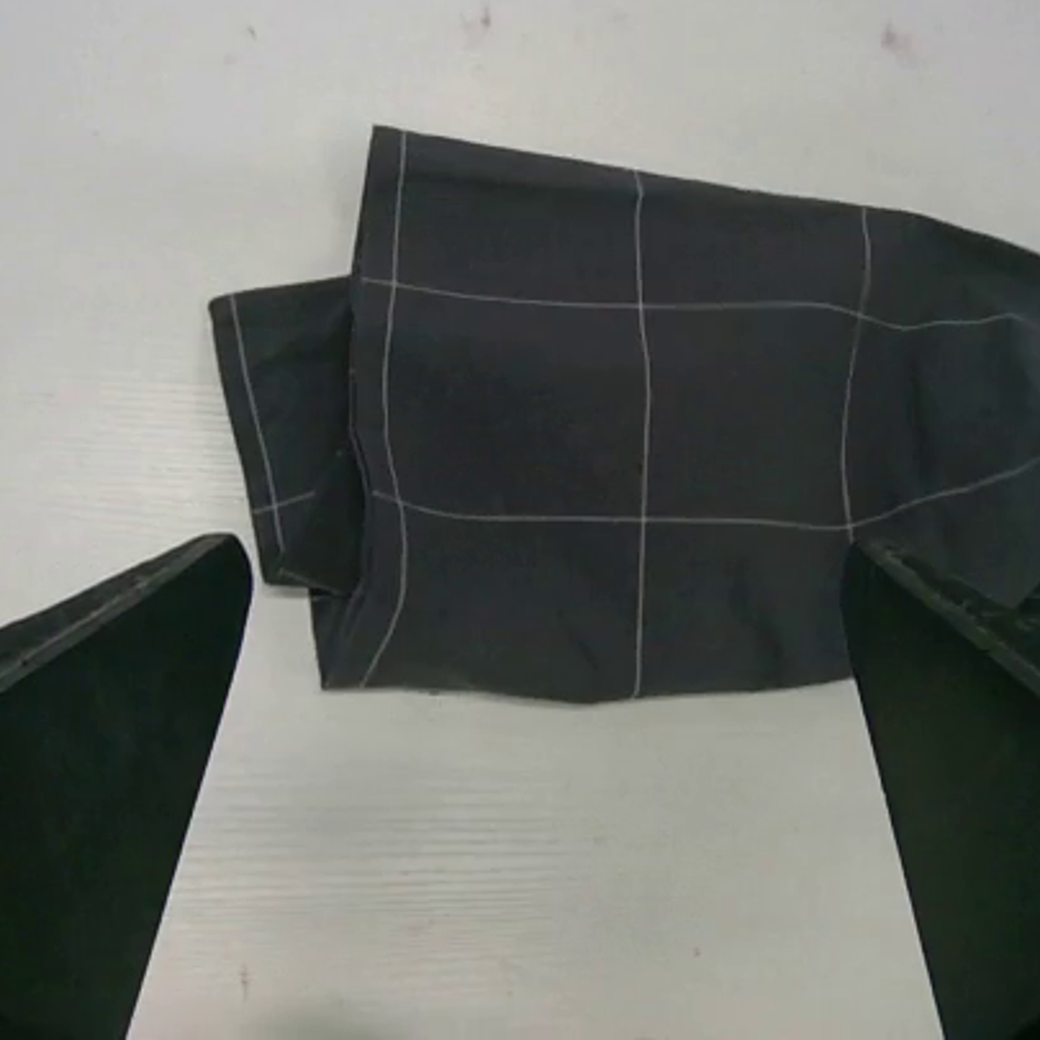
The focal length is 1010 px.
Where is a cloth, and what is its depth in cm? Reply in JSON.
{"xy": [568, 455], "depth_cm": 38.9}
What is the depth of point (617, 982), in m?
0.37
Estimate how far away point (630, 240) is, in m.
0.40
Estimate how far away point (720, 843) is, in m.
0.38
